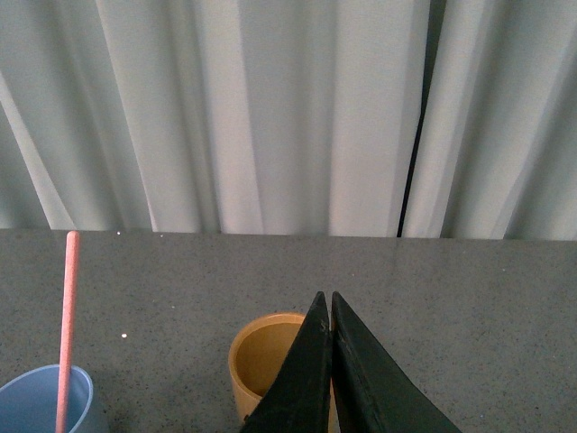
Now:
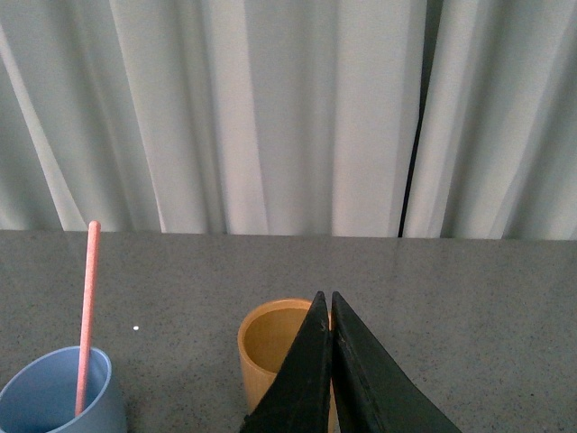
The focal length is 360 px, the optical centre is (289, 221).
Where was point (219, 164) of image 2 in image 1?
[212, 161]
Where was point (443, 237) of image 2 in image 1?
[443, 237]
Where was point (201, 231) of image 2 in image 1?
[194, 230]
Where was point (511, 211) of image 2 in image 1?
[513, 211]
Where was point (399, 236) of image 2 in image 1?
[399, 236]
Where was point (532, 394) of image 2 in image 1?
[537, 407]
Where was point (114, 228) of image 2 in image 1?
[103, 227]
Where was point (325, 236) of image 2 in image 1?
[322, 236]
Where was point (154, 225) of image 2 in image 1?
[145, 224]
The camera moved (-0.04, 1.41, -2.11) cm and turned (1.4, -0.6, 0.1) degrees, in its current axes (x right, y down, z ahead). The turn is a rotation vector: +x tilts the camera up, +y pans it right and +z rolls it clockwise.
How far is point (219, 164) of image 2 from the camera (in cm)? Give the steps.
Match in image 1: (212, 161)
Lens distortion: small
Corrected for the turn = (212, 161) rotated by (-1.4, 0.6, -0.1) degrees = (216, 170)
Disparity in y = 170 - 164 = 6 px, too small to triangulate
Estimated depth: about 61.0 cm
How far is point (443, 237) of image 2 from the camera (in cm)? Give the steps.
Match in image 1: (443, 237)
Lens distortion: small
Corrected for the turn = (443, 237) rotated by (-1.4, 0.6, -0.1) degrees = (448, 246)
Disparity in y = 246 - 237 = 9 px, too small to triangulate
Estimated depth: about 66.2 cm
